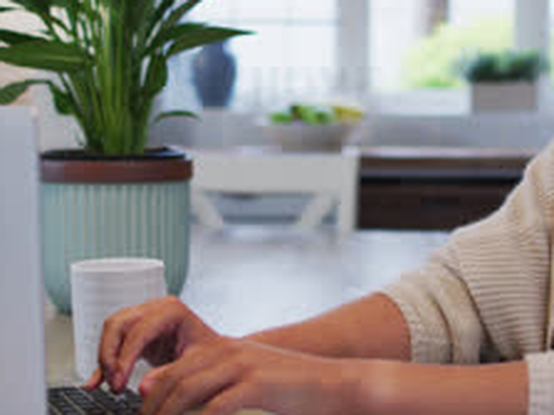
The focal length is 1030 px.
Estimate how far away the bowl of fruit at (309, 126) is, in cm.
315.8
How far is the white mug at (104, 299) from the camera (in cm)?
91.8
